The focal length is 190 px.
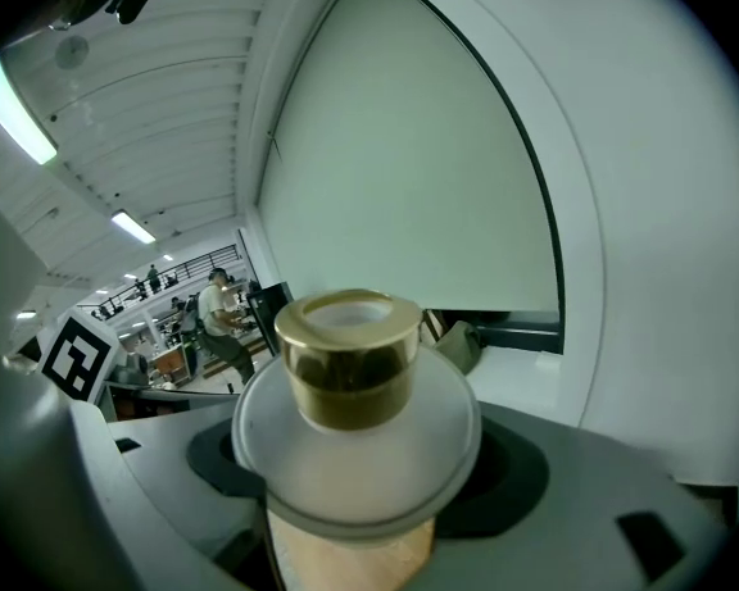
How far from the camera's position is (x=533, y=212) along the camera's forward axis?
48.9 cm

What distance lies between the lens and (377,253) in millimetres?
1130

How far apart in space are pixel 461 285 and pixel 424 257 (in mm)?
216

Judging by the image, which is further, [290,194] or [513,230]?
[290,194]

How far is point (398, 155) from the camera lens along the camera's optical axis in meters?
0.76

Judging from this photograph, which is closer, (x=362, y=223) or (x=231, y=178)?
(x=362, y=223)

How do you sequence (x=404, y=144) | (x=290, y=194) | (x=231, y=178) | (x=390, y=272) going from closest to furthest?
(x=404, y=144), (x=390, y=272), (x=290, y=194), (x=231, y=178)

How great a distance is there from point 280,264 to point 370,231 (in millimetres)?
2404

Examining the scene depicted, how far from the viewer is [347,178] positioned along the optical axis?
1068 millimetres

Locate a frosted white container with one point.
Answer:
(354, 426)

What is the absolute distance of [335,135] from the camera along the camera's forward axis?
3.211ft

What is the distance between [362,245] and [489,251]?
761 mm

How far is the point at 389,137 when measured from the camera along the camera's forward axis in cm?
74.9

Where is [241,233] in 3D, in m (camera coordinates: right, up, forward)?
(-3.159, 1.539, 4.158)

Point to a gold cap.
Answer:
[348, 349]

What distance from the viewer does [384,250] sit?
108.1 centimetres

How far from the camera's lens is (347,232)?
1282mm

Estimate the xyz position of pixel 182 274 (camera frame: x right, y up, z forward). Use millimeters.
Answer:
(-5610, 625, 4425)

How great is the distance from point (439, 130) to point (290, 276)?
2636 millimetres
